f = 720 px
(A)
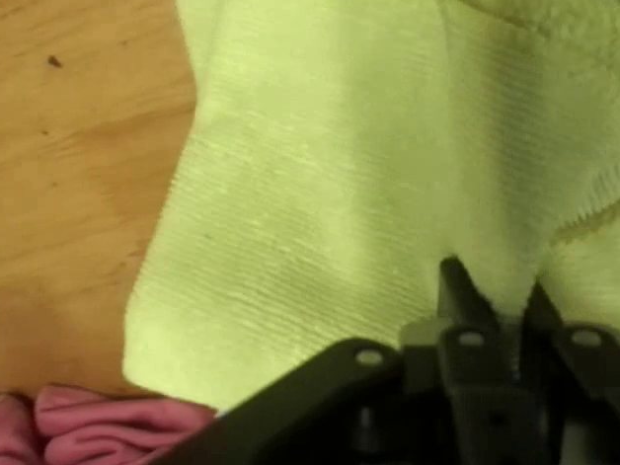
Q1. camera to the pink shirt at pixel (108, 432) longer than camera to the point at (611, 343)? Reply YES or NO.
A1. YES

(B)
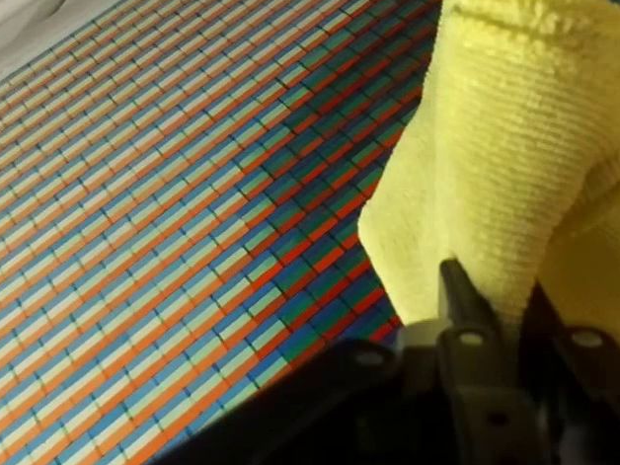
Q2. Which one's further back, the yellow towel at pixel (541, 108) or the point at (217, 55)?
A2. The point at (217, 55)

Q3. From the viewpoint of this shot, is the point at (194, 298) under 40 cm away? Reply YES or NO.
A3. NO

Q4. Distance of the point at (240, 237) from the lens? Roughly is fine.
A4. 91 cm

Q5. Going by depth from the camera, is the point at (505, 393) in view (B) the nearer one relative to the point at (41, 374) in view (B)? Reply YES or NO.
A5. YES

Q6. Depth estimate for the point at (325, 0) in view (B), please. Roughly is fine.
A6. 113 cm

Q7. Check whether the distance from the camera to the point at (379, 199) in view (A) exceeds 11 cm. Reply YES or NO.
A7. YES

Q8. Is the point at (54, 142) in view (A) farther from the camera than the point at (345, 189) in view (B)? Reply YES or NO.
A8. NO

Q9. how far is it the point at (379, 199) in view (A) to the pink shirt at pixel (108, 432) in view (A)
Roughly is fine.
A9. 20 cm

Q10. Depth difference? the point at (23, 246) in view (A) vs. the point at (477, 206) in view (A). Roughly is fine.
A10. 14 cm

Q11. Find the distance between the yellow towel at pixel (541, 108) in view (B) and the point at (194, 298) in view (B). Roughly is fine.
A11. 77 cm

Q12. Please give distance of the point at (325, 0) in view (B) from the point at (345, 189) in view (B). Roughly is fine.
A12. 38 cm

